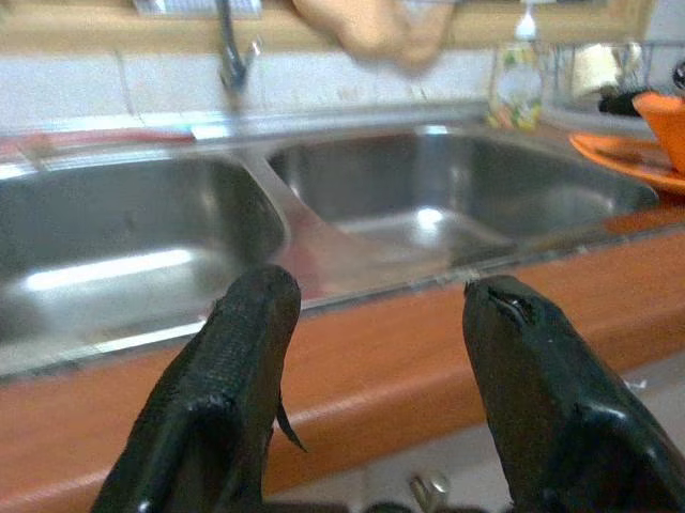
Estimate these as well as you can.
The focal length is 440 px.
**Say which is more distant from the camera: the spot at pixel 466,17 or the spot at pixel 59,451.**
The spot at pixel 466,17.

**the camera and the spot at pixel 2,128 more than 100 centimetres apart?**
No.

**What's the distance from my viewpoint to the spot at pixel 518,47? Don't use digits.**
Sixty-two centimetres.

**Find the distance between the spot at pixel 2,128 and the spot at pixel 466,17. Don't use digits.**
Seventy centimetres.

**How far is the spot at pixel 138,204 away from the spot at pixel 606,246? Don't use digits.**
Fifty centimetres.

**Of the spot at pixel 138,204 and the spot at pixel 335,304, which has the smaller depth?**
The spot at pixel 335,304.

